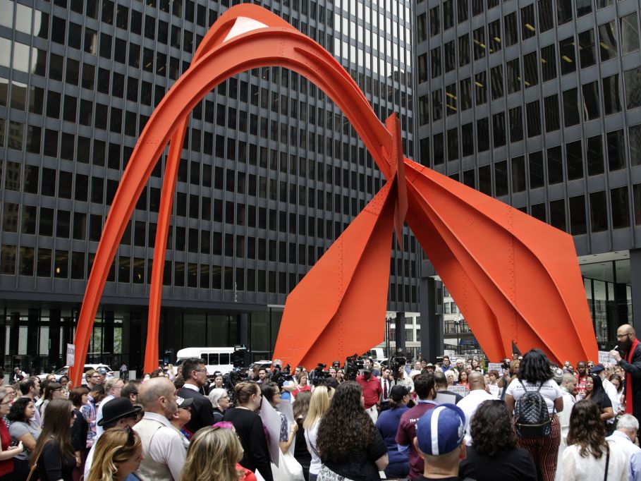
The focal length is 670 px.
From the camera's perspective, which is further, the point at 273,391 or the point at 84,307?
the point at 84,307

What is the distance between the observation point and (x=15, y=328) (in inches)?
1913

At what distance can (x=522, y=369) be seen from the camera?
21.4 ft

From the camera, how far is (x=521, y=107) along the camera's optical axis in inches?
1428

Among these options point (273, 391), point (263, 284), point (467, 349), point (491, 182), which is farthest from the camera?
point (467, 349)

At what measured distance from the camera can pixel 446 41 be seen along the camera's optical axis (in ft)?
135

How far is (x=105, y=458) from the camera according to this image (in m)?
3.98

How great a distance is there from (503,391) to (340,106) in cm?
1252

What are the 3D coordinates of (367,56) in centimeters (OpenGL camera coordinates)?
(506, 1966, -7148)

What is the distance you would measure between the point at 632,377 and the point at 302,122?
2237 inches

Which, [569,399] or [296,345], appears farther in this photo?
[296,345]

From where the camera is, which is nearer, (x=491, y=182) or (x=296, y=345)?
(x=296, y=345)

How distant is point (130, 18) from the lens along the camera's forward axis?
49737 millimetres

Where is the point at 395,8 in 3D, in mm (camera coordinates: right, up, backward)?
(8641, 26598, -76415)

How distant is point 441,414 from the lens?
3.70m

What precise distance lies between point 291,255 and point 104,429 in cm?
5512

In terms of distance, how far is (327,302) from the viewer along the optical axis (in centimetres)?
1803

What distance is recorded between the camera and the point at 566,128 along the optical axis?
111 ft

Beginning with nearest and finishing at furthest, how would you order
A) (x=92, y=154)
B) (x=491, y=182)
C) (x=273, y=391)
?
1. (x=273, y=391)
2. (x=491, y=182)
3. (x=92, y=154)

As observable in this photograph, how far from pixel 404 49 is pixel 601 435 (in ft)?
250

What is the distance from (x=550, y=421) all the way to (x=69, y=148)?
147 feet

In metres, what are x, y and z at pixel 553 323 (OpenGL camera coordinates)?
(5.92, -2.11, -16.89)

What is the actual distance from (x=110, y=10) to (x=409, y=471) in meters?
48.7
